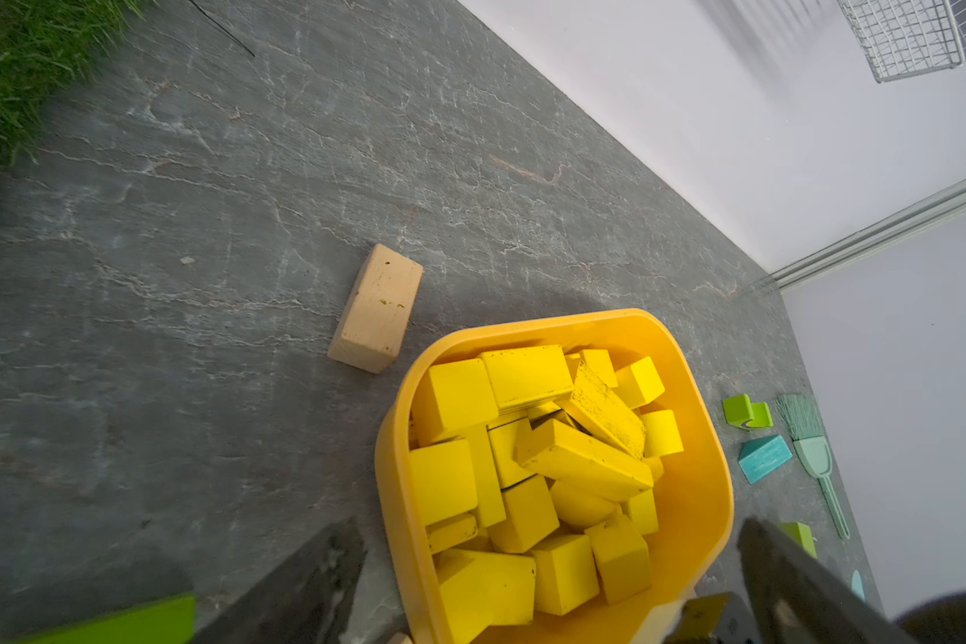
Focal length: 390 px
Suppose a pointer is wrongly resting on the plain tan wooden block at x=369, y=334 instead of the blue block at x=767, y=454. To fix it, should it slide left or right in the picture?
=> right
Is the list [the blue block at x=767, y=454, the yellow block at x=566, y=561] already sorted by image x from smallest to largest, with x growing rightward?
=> no
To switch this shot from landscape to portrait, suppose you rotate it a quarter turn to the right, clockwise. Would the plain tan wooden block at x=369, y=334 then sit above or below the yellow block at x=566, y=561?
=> above
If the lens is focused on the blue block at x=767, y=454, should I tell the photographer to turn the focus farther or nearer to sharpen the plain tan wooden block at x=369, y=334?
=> nearer
